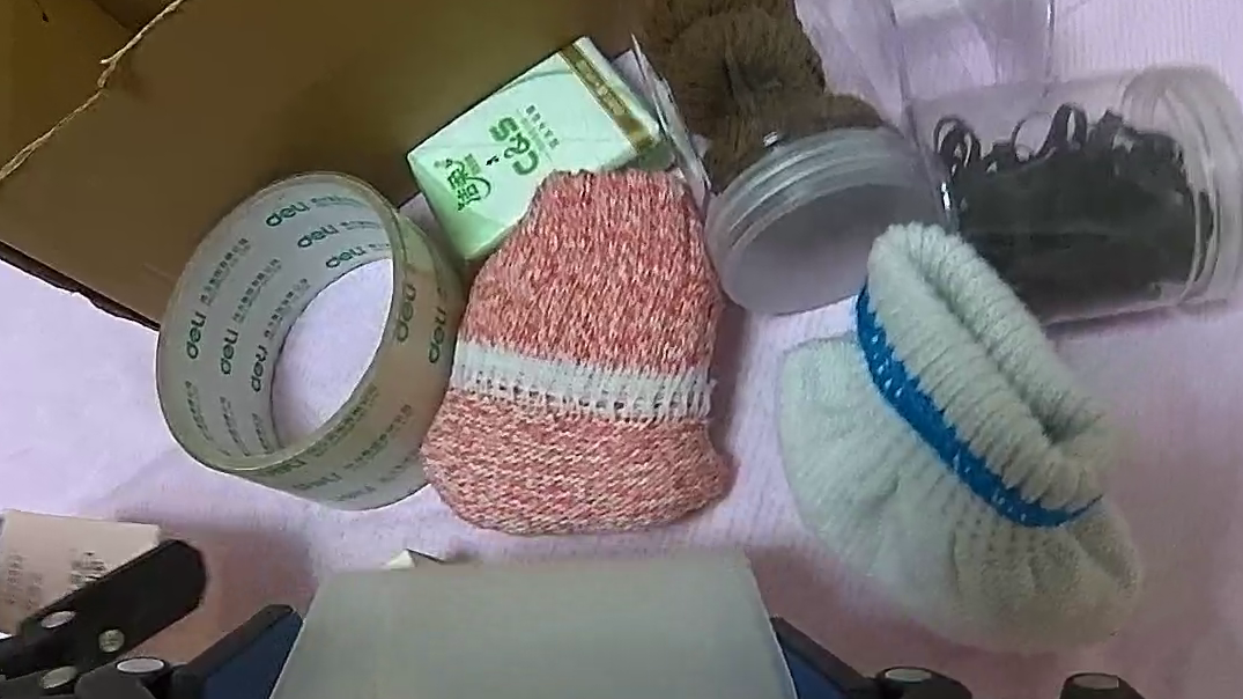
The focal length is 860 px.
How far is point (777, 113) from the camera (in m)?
0.174
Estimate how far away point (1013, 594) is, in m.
0.129
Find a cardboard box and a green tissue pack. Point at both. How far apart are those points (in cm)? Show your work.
Cardboard box: at (187, 36), depth ≈ 17.2 cm
Green tissue pack: at (567, 115), depth ≈ 21.9 cm
Difference in the image plane ≈ 8.8 cm
Depth difference = 21.9 − 17.2 = 4.7 cm
Total distance = √(difference in the image plane² + depth difference²) = √(8.8² + 4.7²) = 10.0 cm
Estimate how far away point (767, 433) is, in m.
0.195
